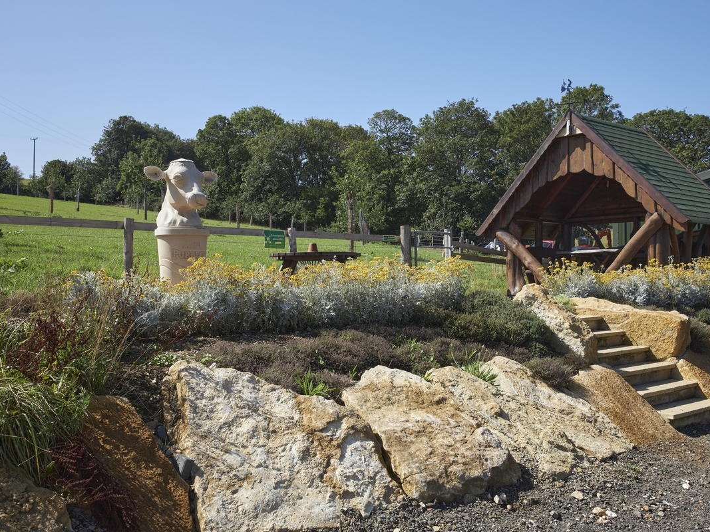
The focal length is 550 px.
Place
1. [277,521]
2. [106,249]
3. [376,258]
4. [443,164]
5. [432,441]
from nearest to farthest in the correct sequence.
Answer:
[277,521] < [432,441] < [376,258] < [106,249] < [443,164]

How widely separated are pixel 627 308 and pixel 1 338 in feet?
28.3

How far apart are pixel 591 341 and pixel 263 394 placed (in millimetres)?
5030

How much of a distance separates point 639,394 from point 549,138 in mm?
6446

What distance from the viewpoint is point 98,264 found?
14204 mm

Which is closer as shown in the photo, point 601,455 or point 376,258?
point 601,455

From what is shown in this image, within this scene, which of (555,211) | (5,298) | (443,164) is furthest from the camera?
(443,164)

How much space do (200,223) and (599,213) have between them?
1029 cm

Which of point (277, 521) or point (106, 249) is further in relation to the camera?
point (106, 249)

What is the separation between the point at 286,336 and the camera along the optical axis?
6.27 metres

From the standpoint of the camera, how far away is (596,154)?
1123 centimetres

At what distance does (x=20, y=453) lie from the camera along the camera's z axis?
309 cm

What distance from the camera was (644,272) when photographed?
10353 millimetres

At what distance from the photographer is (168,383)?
4.48 metres

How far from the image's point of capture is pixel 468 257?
1412 cm

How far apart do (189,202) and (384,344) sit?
3.98m

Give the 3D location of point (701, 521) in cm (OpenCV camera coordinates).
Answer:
(275, 203, 434)

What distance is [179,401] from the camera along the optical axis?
4302 mm

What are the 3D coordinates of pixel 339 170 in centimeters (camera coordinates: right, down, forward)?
(-144, -906, 5251)

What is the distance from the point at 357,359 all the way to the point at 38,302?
303 cm

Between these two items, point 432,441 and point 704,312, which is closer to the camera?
point 432,441

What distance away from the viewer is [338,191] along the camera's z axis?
48132mm

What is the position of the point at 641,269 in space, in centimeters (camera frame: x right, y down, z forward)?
(556, 7, 1063)
